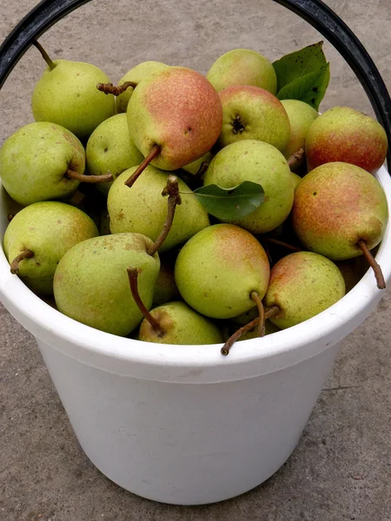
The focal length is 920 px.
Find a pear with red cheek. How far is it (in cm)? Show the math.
Position in the image: (341, 213)
Opposite edges: (314, 169), (384, 286)
Apparent size = sqrt((384 - 314)^2 + (286 - 169)^2) = 136 px
Physical size ≈ 9.1 cm
Depth = focal length * physical size / apparent size = 920 * 9.1 / 136 = 61.6 cm
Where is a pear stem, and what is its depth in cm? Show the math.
Position in the image: (170, 212)
Opposite edges: (154, 254), (175, 177)
Apparent size = sqrt((175 - 154)^2 + (254 - 177)^2) = 80 px
Physical size ≈ 4.9 cm
Depth = focal length * physical size / apparent size = 920 * 4.9 / 80 = 56.4 cm
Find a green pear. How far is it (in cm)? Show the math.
Position in the image: (106, 281)
Opposite edges: (65, 314), (151, 244)
Apparent size = sqrt((151 - 65)^2 + (314 - 244)^2) = 111 px
Physical size ≈ 6.9 cm
Depth = focal length * physical size / apparent size = 920 * 6.9 / 111 = 57.2 cm
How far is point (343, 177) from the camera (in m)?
0.62
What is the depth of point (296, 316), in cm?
59.2
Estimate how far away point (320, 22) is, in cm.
63.4
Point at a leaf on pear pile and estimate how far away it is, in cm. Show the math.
Position in the image: (230, 200)
Opposite edges: (199, 201), (263, 198)
Apparent size = sqrt((263 - 199)^2 + (201 - 198)^2) = 64 px
Physical size ≈ 4.1 cm
Depth = focal length * physical size / apparent size = 920 * 4.1 / 64 = 58.9 cm
